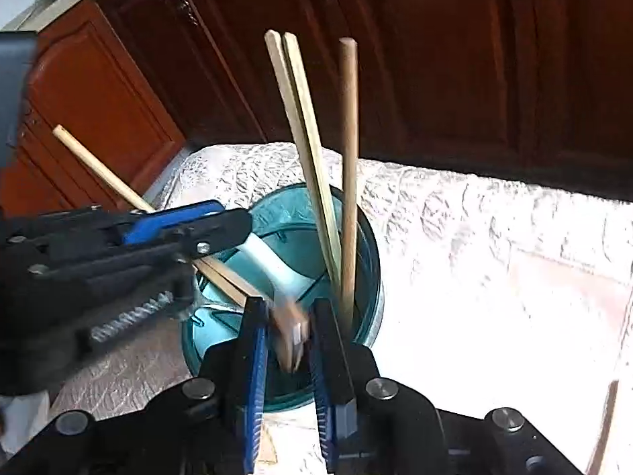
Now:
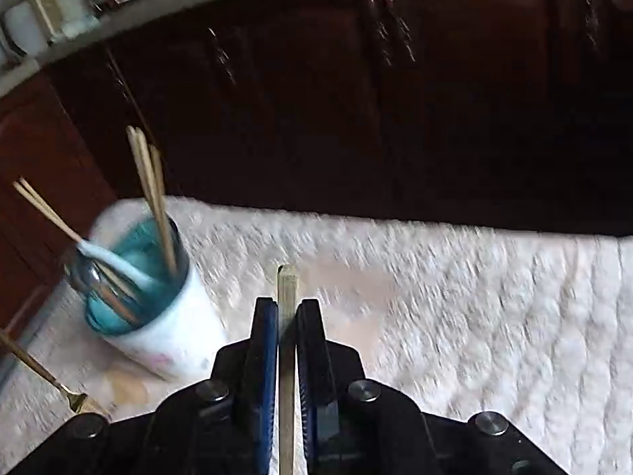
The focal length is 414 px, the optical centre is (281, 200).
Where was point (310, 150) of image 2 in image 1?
[417, 83]
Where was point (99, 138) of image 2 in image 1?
[160, 68]
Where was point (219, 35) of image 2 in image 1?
out of view
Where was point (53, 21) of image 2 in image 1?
out of view
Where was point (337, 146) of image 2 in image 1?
[451, 79]
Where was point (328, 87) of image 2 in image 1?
[447, 9]
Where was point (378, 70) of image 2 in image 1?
out of view
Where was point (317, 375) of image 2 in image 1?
on the gripper
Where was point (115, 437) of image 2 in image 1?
on the gripper
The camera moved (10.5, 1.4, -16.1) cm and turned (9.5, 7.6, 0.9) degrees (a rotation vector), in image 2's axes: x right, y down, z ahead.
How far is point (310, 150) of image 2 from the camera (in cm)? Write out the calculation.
Match in image 1: (417, 83)
Lens distortion: too large to triangulate
Depth by eye ≈ 108.5 cm
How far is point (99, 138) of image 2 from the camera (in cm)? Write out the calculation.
Match in image 1: (160, 68)
Lens distortion: too large to triangulate
Depth by eye ≈ 140.0 cm
